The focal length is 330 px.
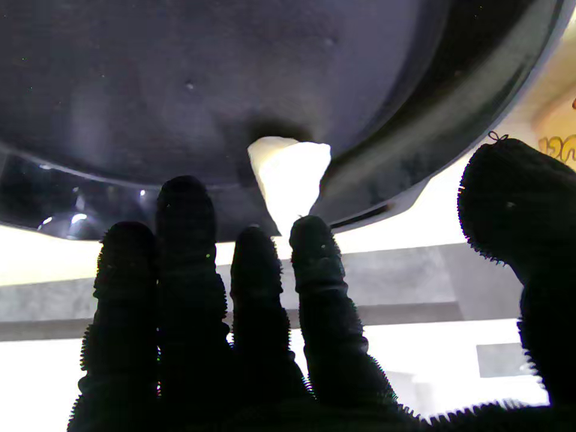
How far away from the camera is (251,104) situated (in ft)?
0.45

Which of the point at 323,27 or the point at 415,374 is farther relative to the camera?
the point at 415,374

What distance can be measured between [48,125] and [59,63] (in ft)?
0.13

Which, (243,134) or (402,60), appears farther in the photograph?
(243,134)

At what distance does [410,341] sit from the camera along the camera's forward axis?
14.77 inches

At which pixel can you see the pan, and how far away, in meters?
[157,90], 0.127 meters

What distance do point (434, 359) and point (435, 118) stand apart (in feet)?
1.08

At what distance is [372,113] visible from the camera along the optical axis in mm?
149

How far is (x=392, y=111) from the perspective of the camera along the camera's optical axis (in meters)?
0.15

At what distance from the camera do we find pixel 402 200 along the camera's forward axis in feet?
0.54

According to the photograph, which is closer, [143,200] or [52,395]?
[143,200]

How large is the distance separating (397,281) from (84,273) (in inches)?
15.11

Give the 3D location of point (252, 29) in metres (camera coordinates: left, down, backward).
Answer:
(0.011, -0.060, -0.106)

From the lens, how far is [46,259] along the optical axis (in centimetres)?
33.0

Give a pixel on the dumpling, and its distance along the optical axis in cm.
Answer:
(290,176), 15.4 cm

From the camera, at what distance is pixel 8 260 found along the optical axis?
321mm

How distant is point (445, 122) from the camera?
127mm

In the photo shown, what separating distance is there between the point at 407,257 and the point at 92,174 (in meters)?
0.37

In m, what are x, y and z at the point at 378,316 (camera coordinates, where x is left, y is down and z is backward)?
(-0.108, 0.120, -0.389)
